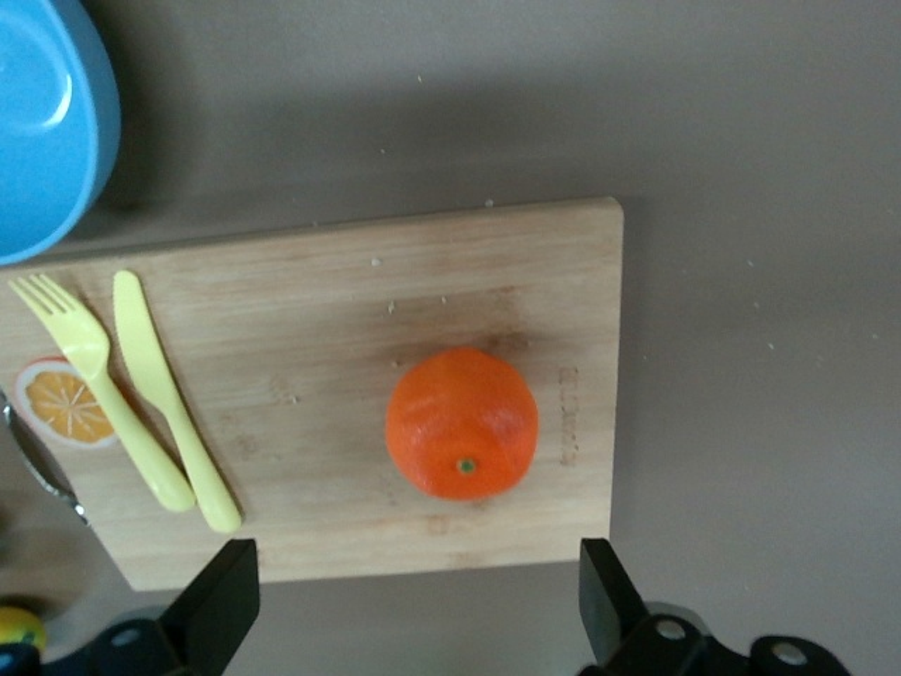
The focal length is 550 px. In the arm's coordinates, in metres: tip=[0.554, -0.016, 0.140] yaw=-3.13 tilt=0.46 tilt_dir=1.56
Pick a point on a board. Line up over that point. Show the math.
Board: at (311, 324)
Spot straight below the gripper: (433, 362)
Error right in the picture ≈ -0.061 m
Error up in the picture ≈ 0.007 m
Picture right, in the arm's axes = (cos(yaw), sin(yaw)) = (cos(-3.13), sin(-3.13)) = (-1.000, -0.012)
Picture up, in the arm's axes = (-sin(yaw), cos(yaw)) = (0.012, -1.000)
Move = error right × picture right + error up × picture up = -0.061 × (-1.000, -0.012) + 0.007 × (0.012, -1.000) = (0.061, -0.006) m
New position = tip + move = (0.554, -0.016) + (0.061, -0.006) = (0.615, -0.022) m
Distance to move = √(0.061² + (-0.006)²) = 0.061 m
Lined up already (within 0.02 m)? 0.061 ≥ 0.02, so no
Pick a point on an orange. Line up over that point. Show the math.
Orange: at (463, 424)
Spot straight below the gripper: (433, 362)
Error right in the picture ≈ 0.014 m
Error up in the picture ≈ -0.013 m
Picture right, in the arm's axes = (cos(yaw), sin(yaw)) = (cos(-3.13), sin(-3.13)) = (-1.000, -0.012)
Picture up, in the arm's axes = (-sin(yaw), cos(yaw)) = (0.012, -1.000)
Move = error right × picture right + error up × picture up = 0.014 × (-1.000, -0.012) + (-0.013) × (0.012, -1.000) = (-0.014, 0.013) m
New position = tip + move = (0.554, -0.016) + (-0.014, 0.013) = (0.540, -0.003) m
Distance to move = √((-0.014)² + 0.013²) = 0.019 m
Lined up already (within 0.02 m)? 0.019 < 0.02, so yes
